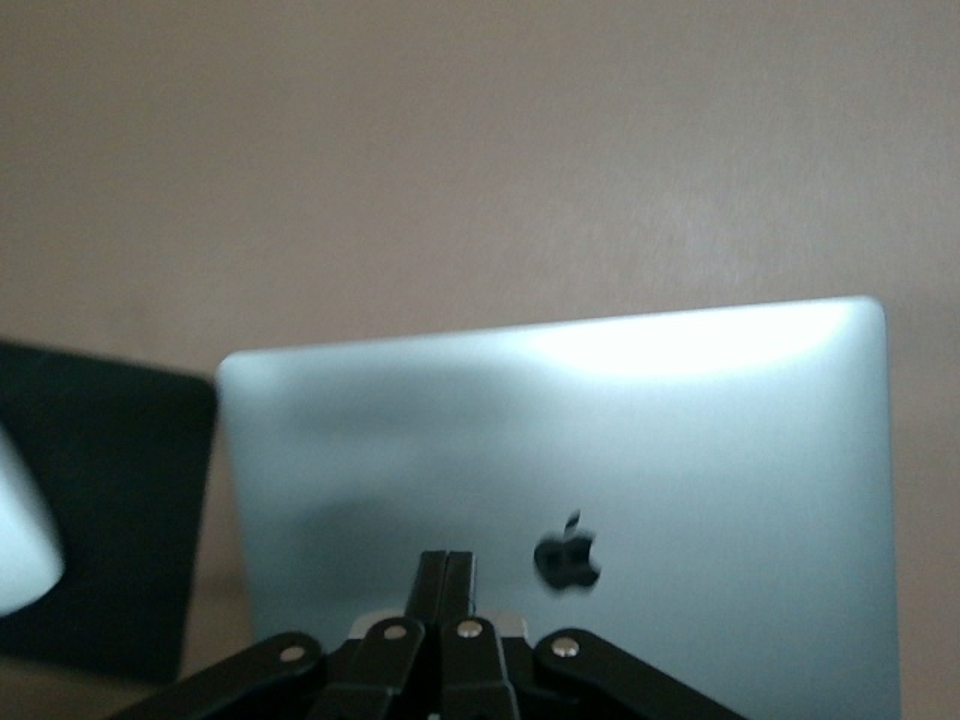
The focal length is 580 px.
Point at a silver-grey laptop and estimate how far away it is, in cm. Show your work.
Location: (708, 441)
Endpoints: (243, 533), (891, 508)
Span in pixels = √((891 − 243)² + (533 − 508)²) = 648 px
True span ≈ 30.5 cm
Depth = focal length × true span / span in pixels = 580 × 30.5 / 648 = 27.3 cm
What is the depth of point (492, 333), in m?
0.266
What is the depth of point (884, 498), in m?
0.267
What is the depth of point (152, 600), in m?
0.287
